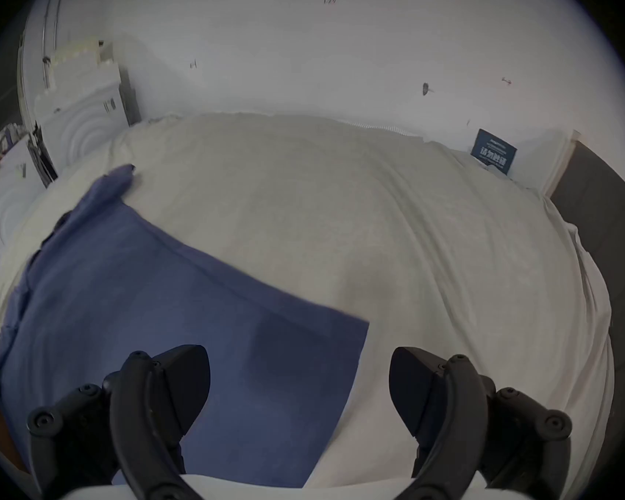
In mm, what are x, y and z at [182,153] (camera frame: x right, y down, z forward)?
(-295, -224, 385)

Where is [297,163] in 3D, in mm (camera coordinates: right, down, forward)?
(-25, -148, 338)

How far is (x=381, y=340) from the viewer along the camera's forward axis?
0.15 m

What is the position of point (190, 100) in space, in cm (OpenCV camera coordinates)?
(-59.6, -74.8, 74.6)

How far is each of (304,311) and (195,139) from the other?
1.755 ft

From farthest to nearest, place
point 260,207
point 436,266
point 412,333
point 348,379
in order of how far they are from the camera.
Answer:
1. point 260,207
2. point 436,266
3. point 412,333
4. point 348,379

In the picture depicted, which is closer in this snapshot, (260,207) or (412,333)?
(412,333)

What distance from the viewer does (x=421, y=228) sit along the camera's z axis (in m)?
0.24

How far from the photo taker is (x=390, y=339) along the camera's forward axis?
0.15 metres

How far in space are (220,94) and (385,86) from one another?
681 mm

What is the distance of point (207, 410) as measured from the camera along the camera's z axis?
0.359 ft

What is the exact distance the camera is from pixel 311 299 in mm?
177

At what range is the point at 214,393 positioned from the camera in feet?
0.39

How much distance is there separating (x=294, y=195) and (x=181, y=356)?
0.24 metres

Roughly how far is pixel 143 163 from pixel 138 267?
1.177ft

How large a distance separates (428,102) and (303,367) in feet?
2.57

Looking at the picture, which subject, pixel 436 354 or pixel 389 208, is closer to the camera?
pixel 436 354

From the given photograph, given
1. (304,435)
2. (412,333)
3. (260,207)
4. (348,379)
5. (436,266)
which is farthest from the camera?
(260,207)

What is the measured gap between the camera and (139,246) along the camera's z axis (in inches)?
7.99

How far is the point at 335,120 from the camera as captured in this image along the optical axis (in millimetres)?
583

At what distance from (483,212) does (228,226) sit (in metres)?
0.41

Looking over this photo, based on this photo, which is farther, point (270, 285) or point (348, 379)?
point (270, 285)

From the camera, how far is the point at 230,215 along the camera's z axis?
24.4 centimetres
